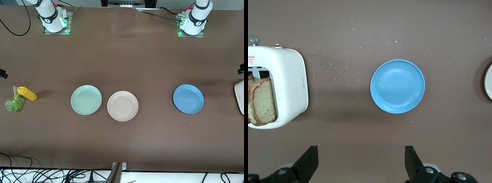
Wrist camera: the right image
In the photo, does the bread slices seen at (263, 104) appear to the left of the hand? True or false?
True
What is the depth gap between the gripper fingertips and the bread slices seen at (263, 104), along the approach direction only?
7.5 in
